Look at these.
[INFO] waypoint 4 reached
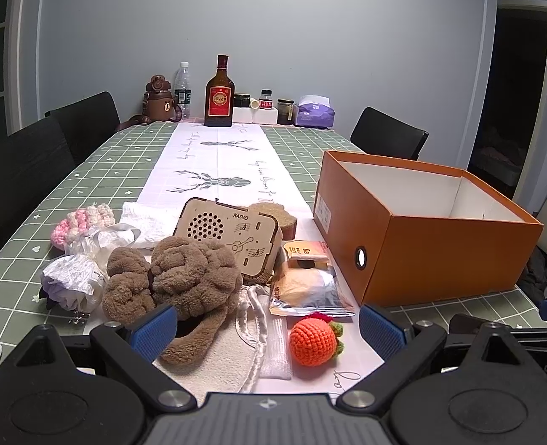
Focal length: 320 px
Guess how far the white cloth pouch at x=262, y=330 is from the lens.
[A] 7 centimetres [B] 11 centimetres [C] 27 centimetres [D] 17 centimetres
[C] 27 centimetres
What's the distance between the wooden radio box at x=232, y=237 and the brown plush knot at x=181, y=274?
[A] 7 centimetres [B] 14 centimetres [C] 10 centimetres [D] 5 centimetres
[C] 10 centimetres
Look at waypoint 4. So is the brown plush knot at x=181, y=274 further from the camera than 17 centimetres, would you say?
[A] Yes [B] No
[A] Yes
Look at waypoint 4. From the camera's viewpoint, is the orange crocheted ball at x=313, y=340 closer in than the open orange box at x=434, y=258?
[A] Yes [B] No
[A] Yes
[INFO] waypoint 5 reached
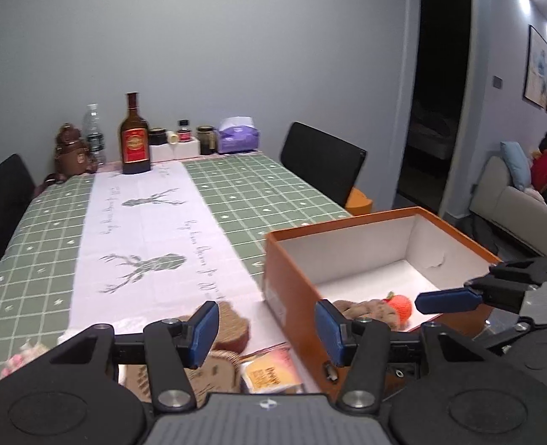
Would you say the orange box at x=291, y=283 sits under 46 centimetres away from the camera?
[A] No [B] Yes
[B] Yes
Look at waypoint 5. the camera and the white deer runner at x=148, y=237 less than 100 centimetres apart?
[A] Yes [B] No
[A] Yes
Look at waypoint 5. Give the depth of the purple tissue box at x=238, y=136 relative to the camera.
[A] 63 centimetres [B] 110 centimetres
[B] 110 centimetres
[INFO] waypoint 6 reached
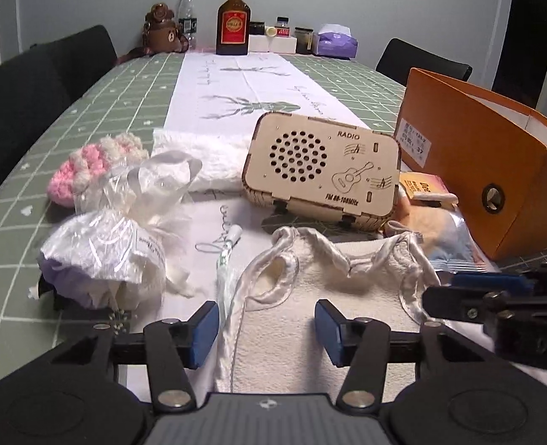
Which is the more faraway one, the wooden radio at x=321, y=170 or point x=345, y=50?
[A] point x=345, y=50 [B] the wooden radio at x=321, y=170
[A] point x=345, y=50
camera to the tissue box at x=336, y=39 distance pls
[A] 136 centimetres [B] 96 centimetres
[B] 96 centimetres
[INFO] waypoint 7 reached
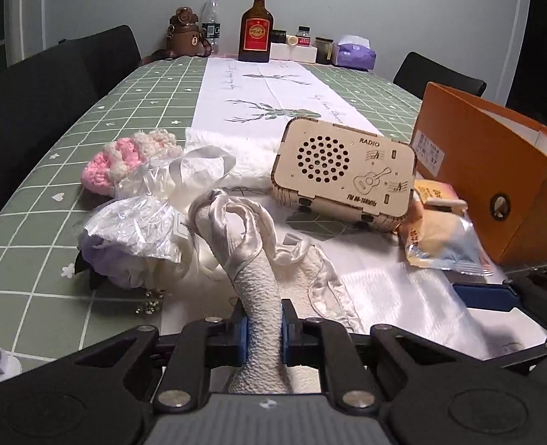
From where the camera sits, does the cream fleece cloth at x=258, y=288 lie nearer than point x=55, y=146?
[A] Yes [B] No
[A] Yes
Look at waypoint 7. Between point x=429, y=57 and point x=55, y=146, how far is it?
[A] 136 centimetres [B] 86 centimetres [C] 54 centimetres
[A] 136 centimetres
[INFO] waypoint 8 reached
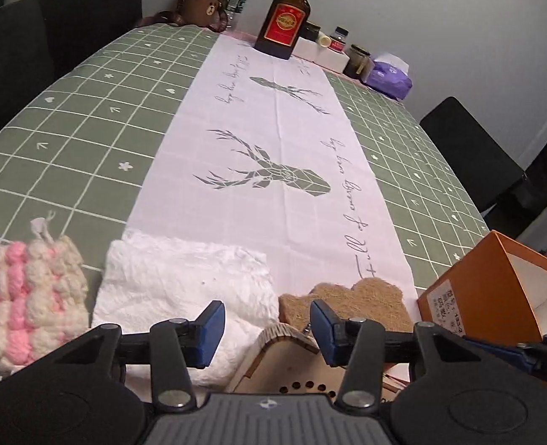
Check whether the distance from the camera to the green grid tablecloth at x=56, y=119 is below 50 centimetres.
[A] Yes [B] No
[A] Yes
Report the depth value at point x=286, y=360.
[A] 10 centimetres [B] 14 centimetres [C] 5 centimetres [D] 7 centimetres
[B] 14 centimetres
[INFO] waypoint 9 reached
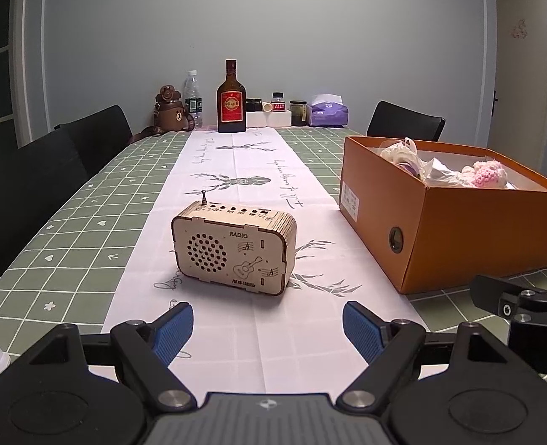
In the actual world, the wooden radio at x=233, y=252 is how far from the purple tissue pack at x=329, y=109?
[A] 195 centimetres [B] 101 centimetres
[B] 101 centimetres
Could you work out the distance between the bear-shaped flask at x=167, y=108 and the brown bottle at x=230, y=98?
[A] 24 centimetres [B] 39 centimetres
[A] 24 centimetres
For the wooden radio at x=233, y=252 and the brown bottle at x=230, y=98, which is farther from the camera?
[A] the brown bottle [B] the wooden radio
[A] the brown bottle
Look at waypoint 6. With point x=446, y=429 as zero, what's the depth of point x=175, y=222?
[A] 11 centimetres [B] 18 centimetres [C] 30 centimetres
[B] 18 centimetres
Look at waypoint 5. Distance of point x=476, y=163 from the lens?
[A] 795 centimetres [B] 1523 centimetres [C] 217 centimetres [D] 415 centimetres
[C] 217 centimetres
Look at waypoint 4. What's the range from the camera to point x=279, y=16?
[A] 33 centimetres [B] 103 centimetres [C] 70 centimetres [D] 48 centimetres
[B] 103 centimetres
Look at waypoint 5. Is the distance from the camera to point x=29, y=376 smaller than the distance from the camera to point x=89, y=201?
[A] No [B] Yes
[B] Yes
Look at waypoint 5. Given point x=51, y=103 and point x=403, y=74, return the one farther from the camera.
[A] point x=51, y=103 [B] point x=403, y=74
[B] point x=403, y=74
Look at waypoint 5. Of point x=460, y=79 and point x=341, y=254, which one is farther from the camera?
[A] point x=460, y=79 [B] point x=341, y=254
[A] point x=460, y=79
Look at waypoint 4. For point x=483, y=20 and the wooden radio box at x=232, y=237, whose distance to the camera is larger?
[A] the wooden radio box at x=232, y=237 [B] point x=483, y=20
[B] point x=483, y=20
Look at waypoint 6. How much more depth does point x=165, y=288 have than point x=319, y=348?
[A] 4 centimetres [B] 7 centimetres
[A] 4 centimetres
